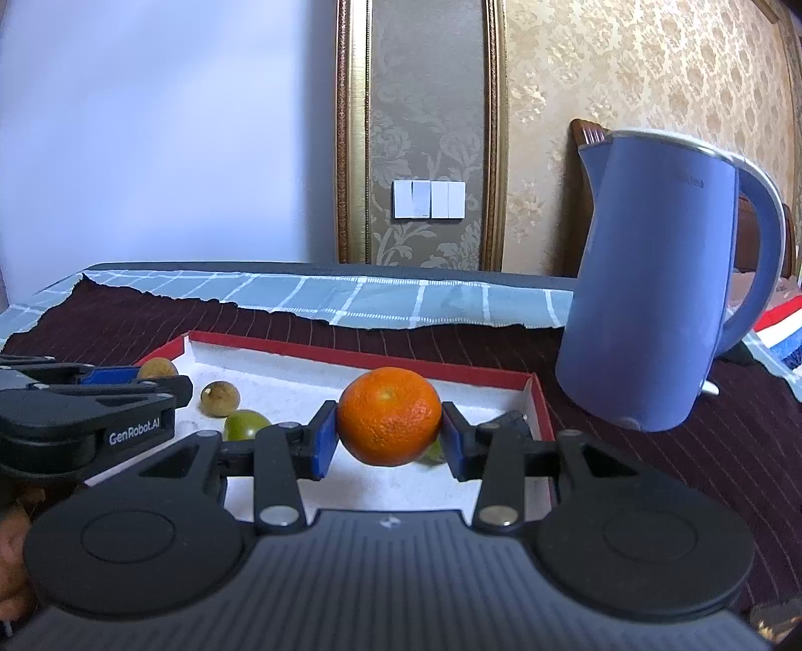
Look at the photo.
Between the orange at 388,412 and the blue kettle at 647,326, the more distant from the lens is the blue kettle.
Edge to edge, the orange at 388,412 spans 0.037 metres.
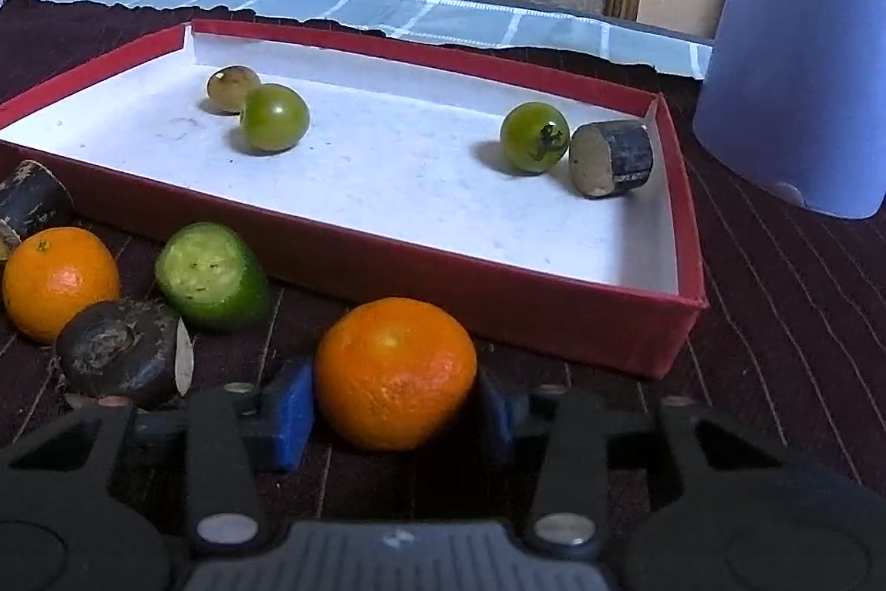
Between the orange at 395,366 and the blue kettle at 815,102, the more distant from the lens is the blue kettle.
